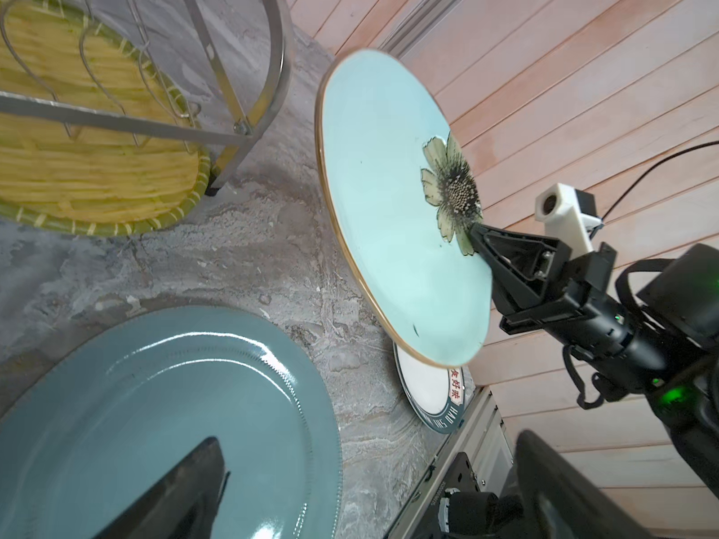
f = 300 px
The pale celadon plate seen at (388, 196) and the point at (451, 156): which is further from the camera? the point at (451, 156)
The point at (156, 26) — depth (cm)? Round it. approx. 32 cm
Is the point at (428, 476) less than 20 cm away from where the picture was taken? no
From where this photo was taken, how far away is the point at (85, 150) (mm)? approx. 221 mm
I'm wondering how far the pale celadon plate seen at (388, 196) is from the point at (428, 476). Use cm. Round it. approx. 36 cm
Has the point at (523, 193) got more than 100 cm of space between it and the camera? no
